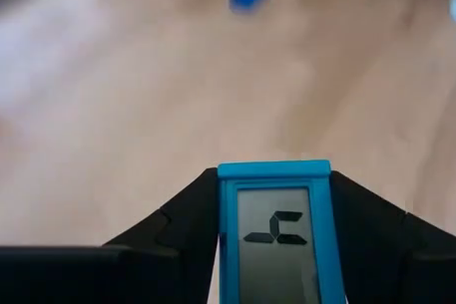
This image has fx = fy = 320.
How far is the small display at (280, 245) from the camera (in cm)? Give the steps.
True size ≈ 2.0 cm
Edge pixels: (239, 247), (314, 245)
Size in pixels = √((314 - 239)² + (247 - 245)²) = 75 px
Distance from the camera = focal length · true size / size in pixels = 320 · 2.0 / 75 = 8.5 cm
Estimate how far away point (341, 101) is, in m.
0.358
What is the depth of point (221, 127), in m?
0.342
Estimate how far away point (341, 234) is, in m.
0.086
